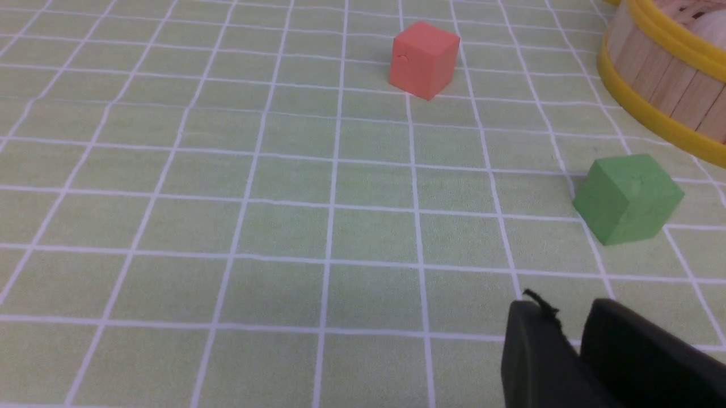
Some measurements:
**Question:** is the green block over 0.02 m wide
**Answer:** Yep.

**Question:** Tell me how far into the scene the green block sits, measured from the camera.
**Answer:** Its depth is about 0.26 m.

